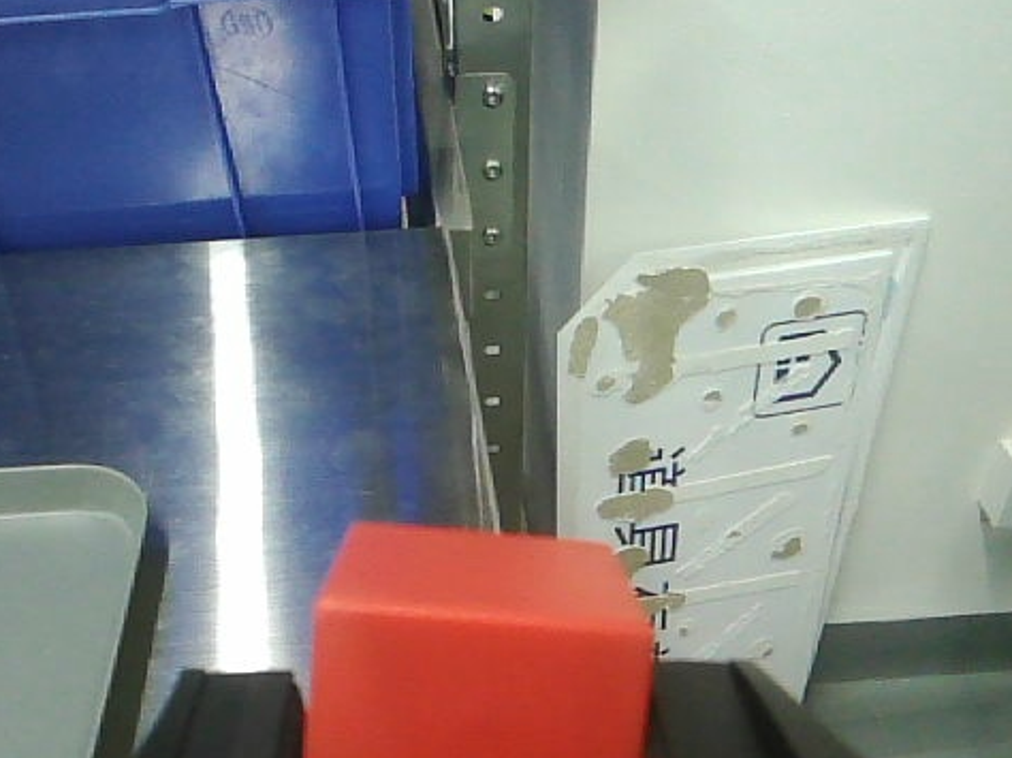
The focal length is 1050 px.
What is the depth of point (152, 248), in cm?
56.2
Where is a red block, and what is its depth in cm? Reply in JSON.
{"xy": [477, 722], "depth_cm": 9.6}
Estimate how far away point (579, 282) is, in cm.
84.9
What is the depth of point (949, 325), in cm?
93.3
